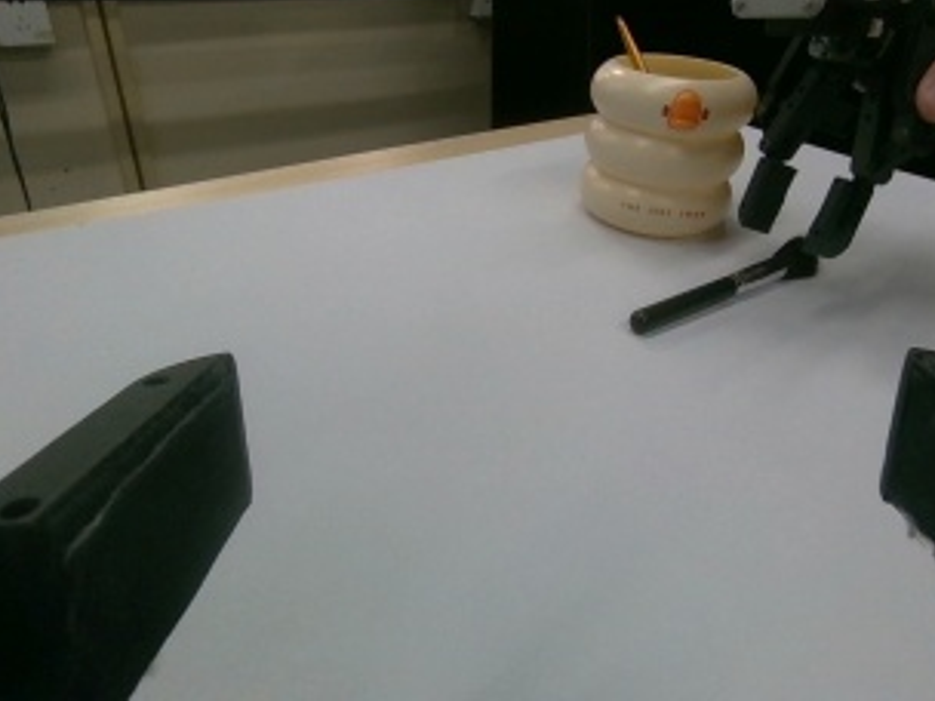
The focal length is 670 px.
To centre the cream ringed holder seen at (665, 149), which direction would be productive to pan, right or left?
Right.
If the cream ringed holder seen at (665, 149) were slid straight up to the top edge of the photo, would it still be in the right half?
Yes.
